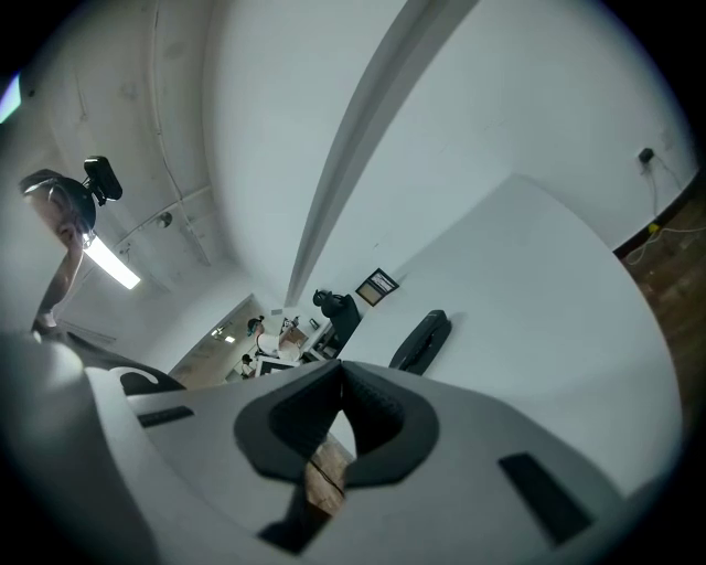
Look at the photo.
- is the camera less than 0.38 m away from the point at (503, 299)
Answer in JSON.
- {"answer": true}
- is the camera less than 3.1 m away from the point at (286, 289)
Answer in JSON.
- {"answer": true}
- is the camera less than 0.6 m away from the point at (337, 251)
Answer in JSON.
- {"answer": false}
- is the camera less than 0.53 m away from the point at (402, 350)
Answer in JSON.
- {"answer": true}
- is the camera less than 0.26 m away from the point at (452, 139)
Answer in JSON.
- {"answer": false}
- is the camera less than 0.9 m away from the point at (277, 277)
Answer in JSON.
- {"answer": false}
